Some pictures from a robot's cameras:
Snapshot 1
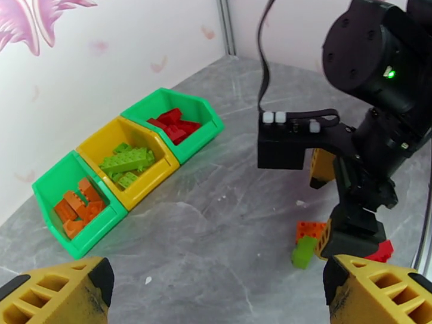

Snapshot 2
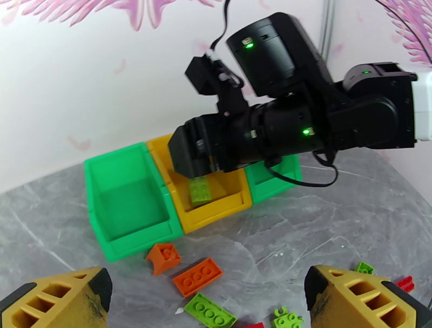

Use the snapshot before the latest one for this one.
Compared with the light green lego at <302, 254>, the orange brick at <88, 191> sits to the left in the photo.
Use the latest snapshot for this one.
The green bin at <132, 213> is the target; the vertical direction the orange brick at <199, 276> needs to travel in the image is up.
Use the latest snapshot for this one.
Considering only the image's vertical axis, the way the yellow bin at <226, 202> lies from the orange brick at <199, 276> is up.
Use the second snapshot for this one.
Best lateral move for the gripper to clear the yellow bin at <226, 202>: left.
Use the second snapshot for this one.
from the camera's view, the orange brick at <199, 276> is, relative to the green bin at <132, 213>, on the right.
